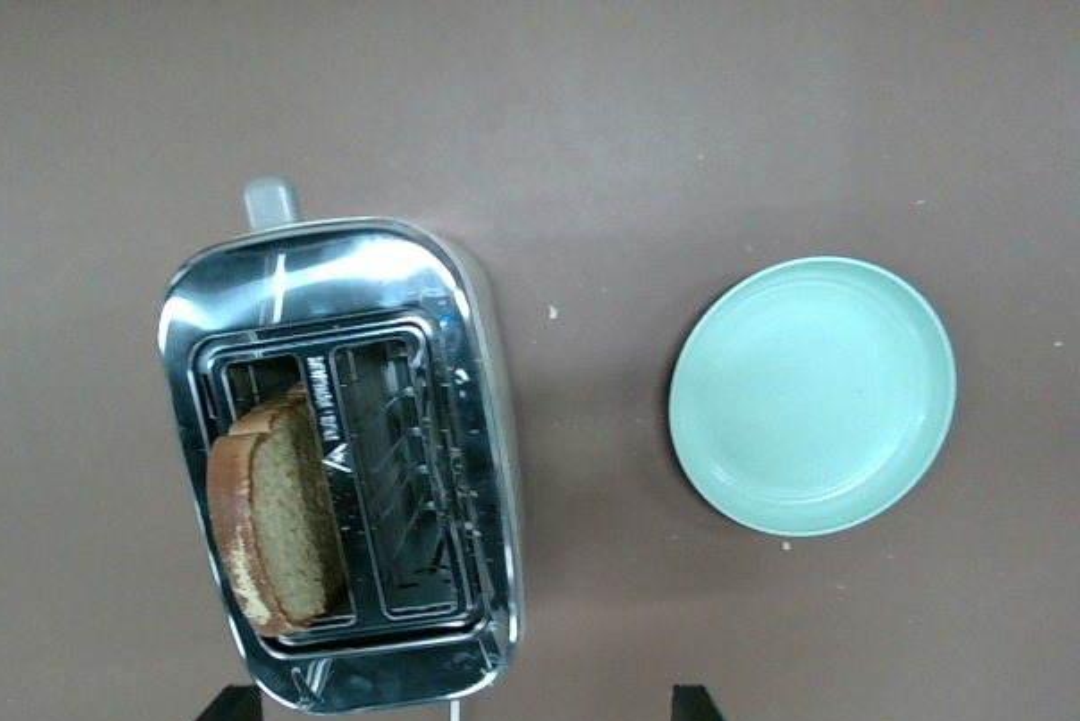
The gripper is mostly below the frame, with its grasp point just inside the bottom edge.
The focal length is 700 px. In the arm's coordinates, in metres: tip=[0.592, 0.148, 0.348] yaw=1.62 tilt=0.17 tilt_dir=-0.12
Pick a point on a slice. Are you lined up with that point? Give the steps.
Slice: pixel (267, 483)
Going straight down, the gripper lands at: (502, 471)
Gap right in the image ≈ -0.104 m
Gap up in the image ≈ 0.004 m
Image right, in the arm's axes = (cos(yaw), sin(yaw)) = (cos(1.62), sin(1.62)) = (-0.049, 0.999)
Image up, in the arm's axes = (-sin(yaw), cos(yaw)) = (-0.999, -0.049)
Move = gap right × image right + gap up × image up = -0.104 × (-0.049, 0.999) + 0.004 × (-0.999, -0.049) = (0.001, -0.104) m
New position = tip + move = (0.592, 0.148) + (0.001, -0.104) = (0.593, 0.044) m
Length of the move = √(0.001² + (-0.104)²) = 0.104 m
Lined up (within 0.02 m)? 0.104 ≥ 0.02, so no
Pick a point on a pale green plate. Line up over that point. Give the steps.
Pale green plate: pixel (816, 380)
Going straight down, the gripper lands at: (502, 471)
Gap right in the image ≈ 0.219 m
Gap up in the image ≈ 0.011 m
Image right, in the arm's axes = (cos(yaw), sin(yaw)) = (cos(1.62), sin(1.62)) = (-0.049, 0.999)
Image up, in the arm's axes = (-sin(yaw), cos(yaw)) = (-0.999, -0.049)
Move = gap right × image right + gap up × image up = 0.219 × (-0.049, 0.999) + 0.011 × (-0.999, -0.049) = (-0.022, 0.218) m
New position = tip + move = (0.592, 0.148) + (-0.022, 0.218) = (0.570, 0.366) m
Length of the move = √((-0.022)² + 0.218²) = 0.219 m
Already lined up (within 0.02 m)? 0.219 ≥ 0.02, so no
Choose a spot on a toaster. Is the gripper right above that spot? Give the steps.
Toaster: pixel (362, 312)
Going straight down, the gripper lands at: (502, 471)
Gap right in the image ≈ -0.061 m
Gap up in the image ≈ 0.078 m
Image right, in the arm's axes = (cos(yaw), sin(yaw)) = (cos(1.62), sin(1.62)) = (-0.049, 0.999)
Image up, in the arm's axes = (-sin(yaw), cos(yaw)) = (-0.999, -0.049)
Move = gap right × image right + gap up × image up = -0.061 × (-0.049, 0.999) + 0.078 × (-0.999, -0.049) = (-0.075, -0.065) m
New position = tip + move = (0.592, 0.148) + (-0.075, -0.065) = (0.517, 0.083) m
Length of the move = √((-0.075)² + (-0.065)²) = 0.099 m
Lined up (within 0.02 m)? 0.099 ≥ 0.02, so no
